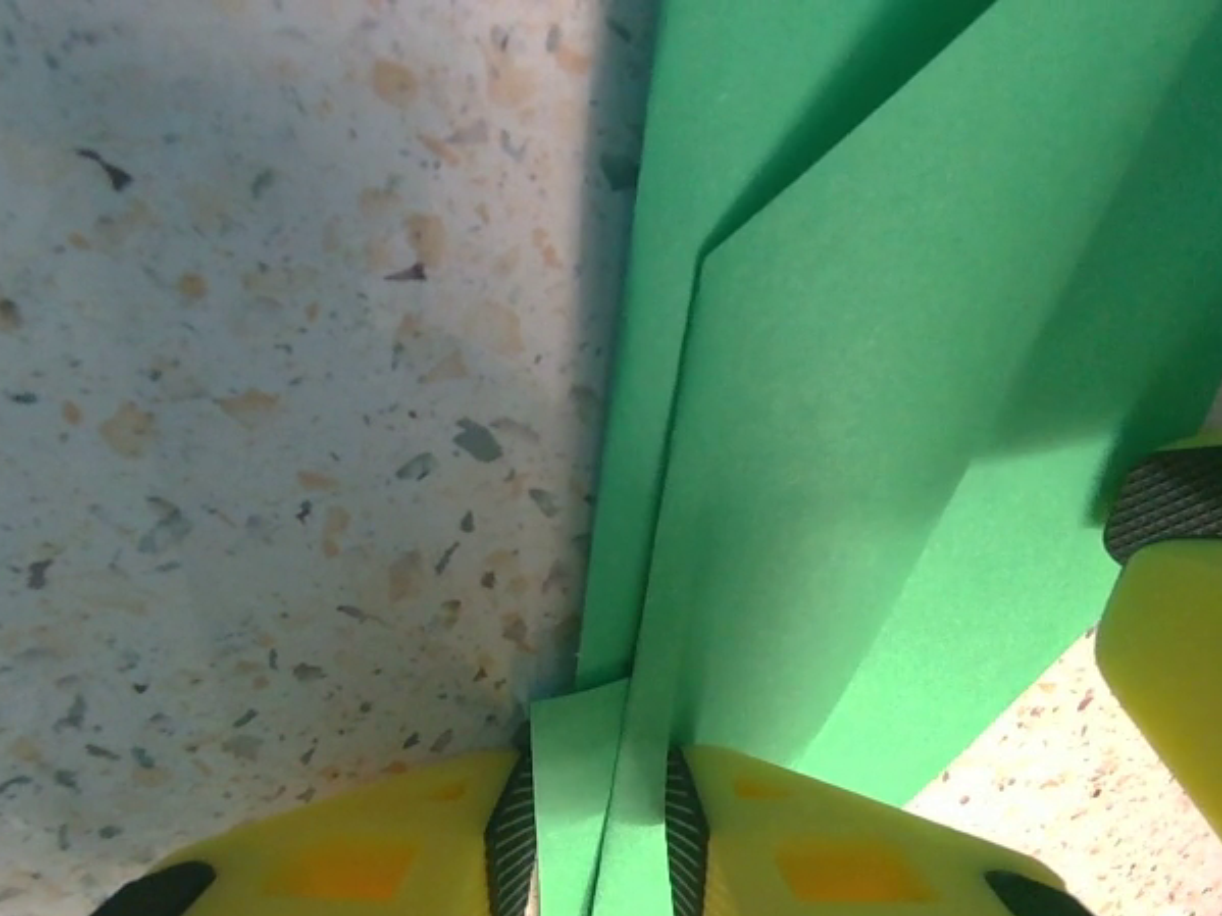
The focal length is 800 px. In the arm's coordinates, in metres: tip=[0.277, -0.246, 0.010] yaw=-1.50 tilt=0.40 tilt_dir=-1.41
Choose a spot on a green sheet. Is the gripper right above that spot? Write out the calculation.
Green sheet: pixel (935, 294)
Spot straight below the gripper: (598, 780)
Offset right in the image ≈ 0.039 m
Offset up in the image ≈ 0.053 m
Image right, in the arm's axes = (cos(yaw), sin(yaw)) = (cos(-1.50), sin(-1.50)) = (0.071, -0.997)
Image up, in the arm's axes = (-sin(yaw), cos(yaw)) = (0.997, 0.071)
Move = offset right × image right + offset up × image up = 0.039 × (0.071, -0.997) + 0.053 × (0.997, 0.071) = (0.056, -0.035) m
Target = tip + move = (0.277, -0.246) + (0.056, -0.035) = (0.333, -0.281) m
Length of the move = √(0.056² + (-0.035)²) = 0.066 m
Lined up (within 0.02 m)? 0.066 ≥ 0.02, so no
